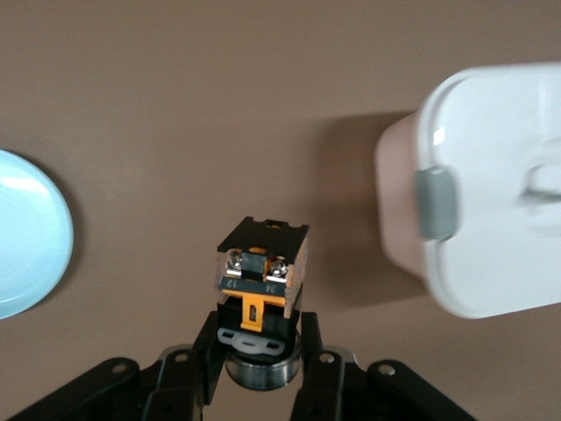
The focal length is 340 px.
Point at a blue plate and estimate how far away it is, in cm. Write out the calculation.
Position in the image: (27, 232)
Opposite edges: (37, 167), (37, 303)
Size in pixels = 303 − 167 = 136 px
Physical size ≈ 14.6 cm
Distance from the camera = focal length × physical size ÷ size in pixels = 340 × 14.6 ÷ 136 = 36.5 cm
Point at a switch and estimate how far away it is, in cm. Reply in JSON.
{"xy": [260, 281], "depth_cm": 12.0}
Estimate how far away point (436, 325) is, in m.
0.49
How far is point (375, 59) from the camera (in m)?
0.44
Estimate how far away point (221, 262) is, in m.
0.12
